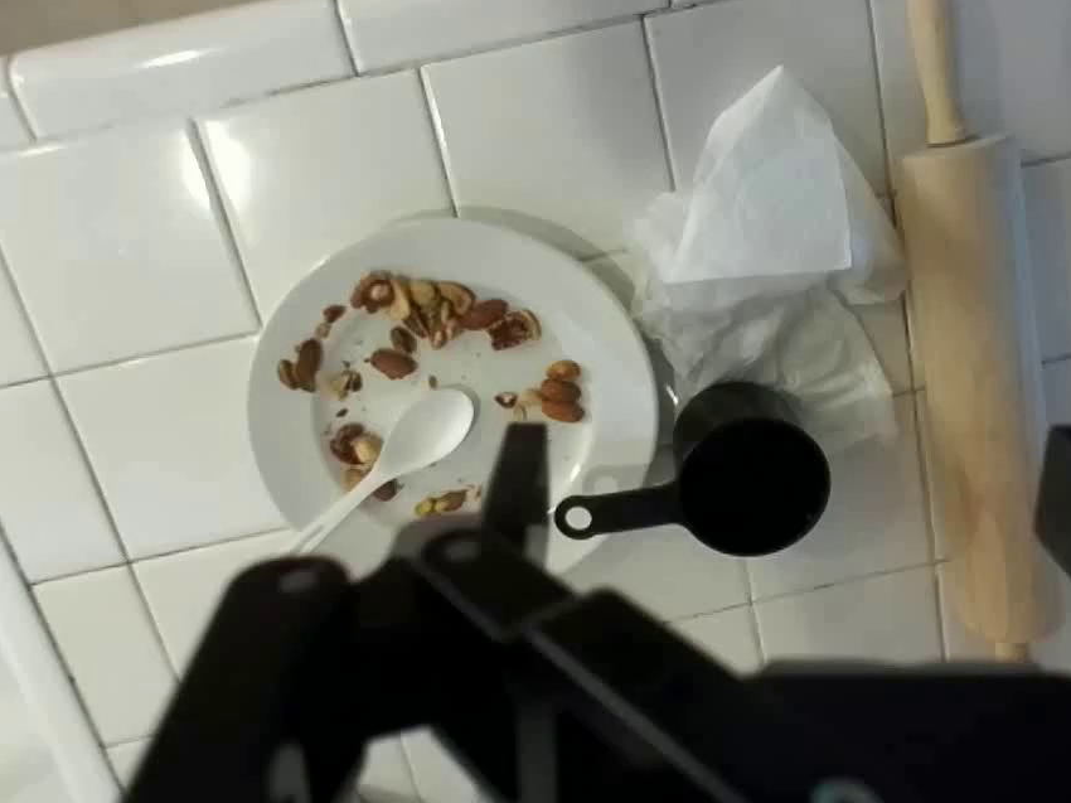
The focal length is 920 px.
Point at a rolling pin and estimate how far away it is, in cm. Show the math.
Position in the image: (970, 376)
Opposite edges: (909, 311), (1028, 299)
Size in pixels = sqrt((1028 - 909)**2 + (311 - 299)**2) = 120 px
Real size ~ 5.7 cm
Depth = focal length * real size / size in pixels = 920 * 5.7 / 120 = 43.7 cm
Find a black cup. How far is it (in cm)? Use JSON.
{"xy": [755, 484], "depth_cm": 45.3}
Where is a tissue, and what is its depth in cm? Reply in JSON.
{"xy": [769, 199], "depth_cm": 42.0}
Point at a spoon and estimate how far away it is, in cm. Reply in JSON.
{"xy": [430, 430], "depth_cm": 48.4}
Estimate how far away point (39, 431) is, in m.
0.48
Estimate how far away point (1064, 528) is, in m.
0.15
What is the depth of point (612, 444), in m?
0.49
